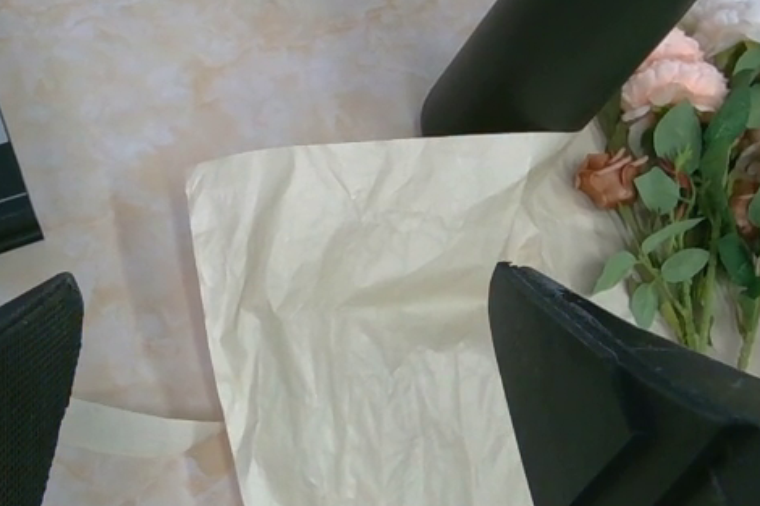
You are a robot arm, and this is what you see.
Question: If x were measured rightward from the left edge, which of the bouquet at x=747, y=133 and the image centre would have the higher x, the object or the centre?
A. the object
B. the centre
Answer: A

Question: Which direction, left or right, would a camera pan that heads away from the bouquet?
A. right
B. left
Answer: B

Question: If this photo were rotated 90 degrees clockwise, would the brown rose at x=603, y=178 end up nearer the top or bottom?
A. top
B. bottom
Answer: B

Question: Gust hitting the brown rose at x=603, y=178 on its outward-facing side: would it move right or left in the photo?
A. left
B. right
Answer: A

